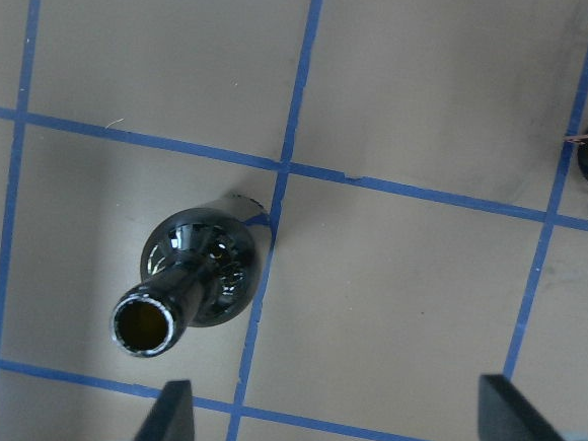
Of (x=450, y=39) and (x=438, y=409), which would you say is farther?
(x=438, y=409)

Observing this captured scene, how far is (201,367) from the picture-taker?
45.1 centimetres

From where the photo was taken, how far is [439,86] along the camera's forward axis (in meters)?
0.406

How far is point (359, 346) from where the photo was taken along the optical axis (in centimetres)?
44.3

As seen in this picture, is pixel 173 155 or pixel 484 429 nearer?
pixel 484 429

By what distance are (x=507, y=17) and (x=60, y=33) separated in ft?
1.274

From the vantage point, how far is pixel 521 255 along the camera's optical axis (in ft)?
1.395

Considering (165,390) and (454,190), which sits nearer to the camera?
(165,390)

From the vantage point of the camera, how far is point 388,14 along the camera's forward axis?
15.68 inches

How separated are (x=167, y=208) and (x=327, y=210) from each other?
14.6 centimetres

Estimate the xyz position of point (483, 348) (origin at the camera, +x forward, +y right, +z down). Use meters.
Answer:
(0.439, 0.178, 0.120)

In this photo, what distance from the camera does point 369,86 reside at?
0.408m

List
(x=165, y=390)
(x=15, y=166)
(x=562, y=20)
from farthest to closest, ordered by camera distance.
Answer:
(x=15, y=166)
(x=562, y=20)
(x=165, y=390)

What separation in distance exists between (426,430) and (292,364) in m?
0.145

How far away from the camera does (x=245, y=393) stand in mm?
454

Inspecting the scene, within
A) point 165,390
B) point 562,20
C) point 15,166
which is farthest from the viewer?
point 15,166

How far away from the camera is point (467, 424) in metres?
0.451

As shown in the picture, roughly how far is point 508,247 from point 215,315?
28.9cm

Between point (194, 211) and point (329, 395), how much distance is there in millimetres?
261

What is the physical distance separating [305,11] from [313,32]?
1.9 centimetres

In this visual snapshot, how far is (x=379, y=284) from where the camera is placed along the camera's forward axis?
0.433m

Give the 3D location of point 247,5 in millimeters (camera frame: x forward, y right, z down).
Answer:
(401, -40, -185)

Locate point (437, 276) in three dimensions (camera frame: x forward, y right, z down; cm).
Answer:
(43.1, 13.2, 5.1)
